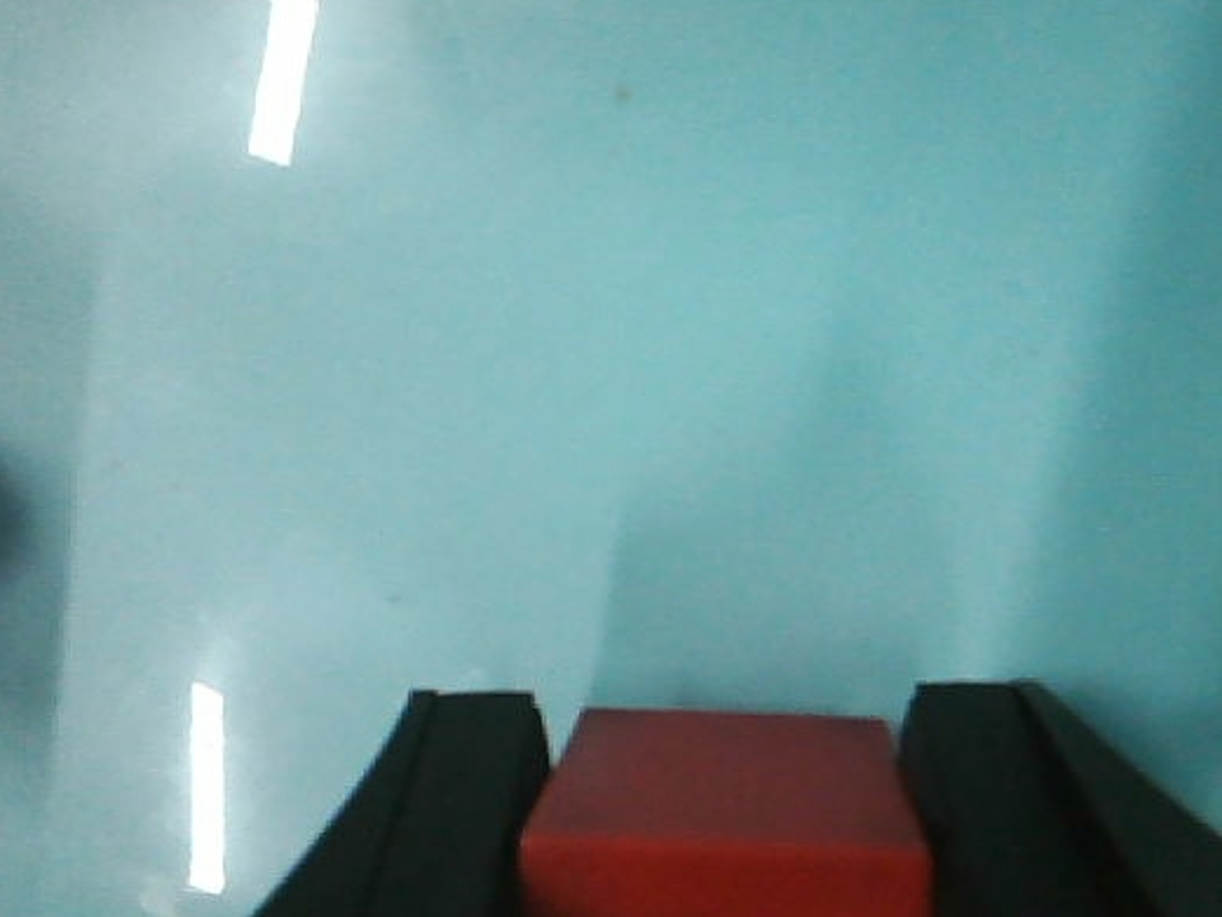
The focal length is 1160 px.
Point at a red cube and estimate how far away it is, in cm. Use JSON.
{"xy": [728, 864], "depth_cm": 9.3}
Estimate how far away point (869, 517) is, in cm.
13.8
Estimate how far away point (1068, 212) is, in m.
0.130
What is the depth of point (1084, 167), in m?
0.129
